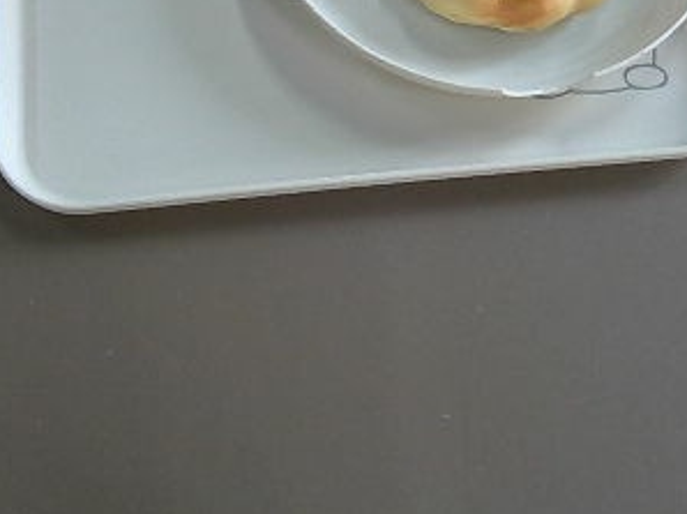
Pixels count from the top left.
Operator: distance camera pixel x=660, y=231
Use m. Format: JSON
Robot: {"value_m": 0.426}
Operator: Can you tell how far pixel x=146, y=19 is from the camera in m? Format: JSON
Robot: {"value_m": 0.448}
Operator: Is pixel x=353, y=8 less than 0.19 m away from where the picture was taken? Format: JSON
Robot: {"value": false}
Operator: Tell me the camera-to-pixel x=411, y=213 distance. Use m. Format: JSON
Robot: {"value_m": 0.424}
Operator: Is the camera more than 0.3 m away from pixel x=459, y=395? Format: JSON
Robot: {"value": true}
